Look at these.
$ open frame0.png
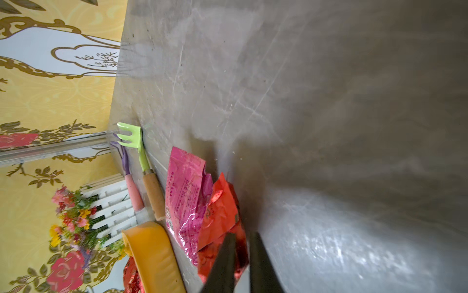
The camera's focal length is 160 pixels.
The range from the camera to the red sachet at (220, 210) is 11.5 cm.
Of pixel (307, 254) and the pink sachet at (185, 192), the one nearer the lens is pixel (307, 254).
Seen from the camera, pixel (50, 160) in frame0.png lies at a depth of 63.8 cm.
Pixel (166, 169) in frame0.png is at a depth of 28.2 cm.
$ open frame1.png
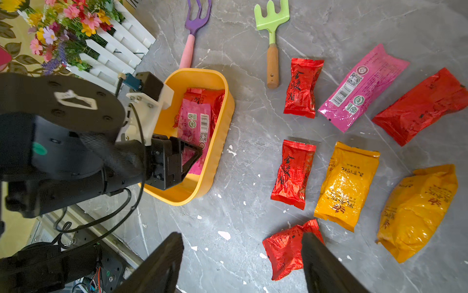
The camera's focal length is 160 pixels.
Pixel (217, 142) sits 30.9 cm from the camera.
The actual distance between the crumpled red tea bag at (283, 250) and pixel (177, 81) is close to 37.0 cm.
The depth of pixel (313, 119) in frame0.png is 9.2 cm.
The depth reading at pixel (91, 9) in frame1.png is 37.4 cm.
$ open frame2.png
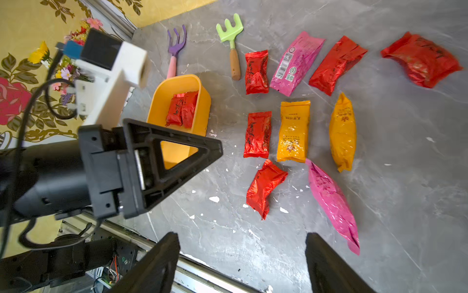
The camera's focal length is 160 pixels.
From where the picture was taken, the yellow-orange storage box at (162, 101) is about 48.3 cm away.
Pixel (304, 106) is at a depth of 30.6 cm.
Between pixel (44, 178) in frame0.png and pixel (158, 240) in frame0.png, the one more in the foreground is pixel (158, 240) in frame0.png.
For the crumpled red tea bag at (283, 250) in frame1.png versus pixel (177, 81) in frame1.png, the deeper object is pixel (177, 81) in frame1.png.
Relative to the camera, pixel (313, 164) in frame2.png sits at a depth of 26.6 cm.
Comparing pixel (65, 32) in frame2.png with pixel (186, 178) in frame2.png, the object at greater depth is pixel (65, 32) in frame2.png.
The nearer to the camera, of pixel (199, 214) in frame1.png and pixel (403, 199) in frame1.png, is pixel (403, 199) in frame1.png.
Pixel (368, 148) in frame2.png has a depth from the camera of 28.5 cm.
